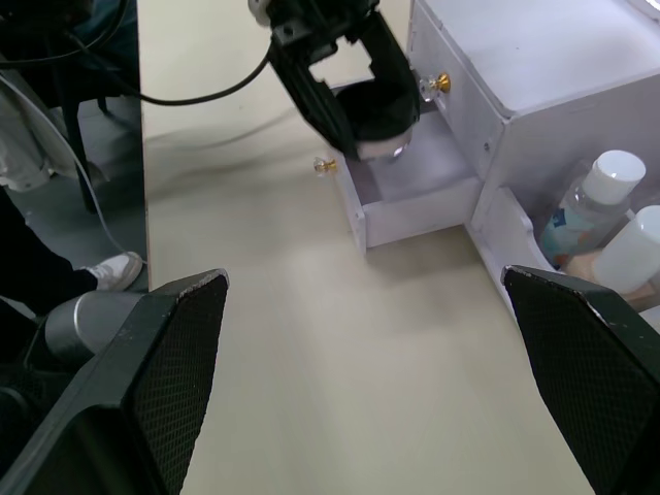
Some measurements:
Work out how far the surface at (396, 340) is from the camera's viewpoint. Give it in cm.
28.5 cm
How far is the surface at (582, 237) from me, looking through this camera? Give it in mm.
236 mm
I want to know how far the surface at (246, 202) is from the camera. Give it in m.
0.362 m
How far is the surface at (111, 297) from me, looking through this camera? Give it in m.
0.459 m
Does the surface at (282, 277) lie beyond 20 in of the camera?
No
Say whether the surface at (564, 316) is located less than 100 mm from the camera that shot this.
Yes
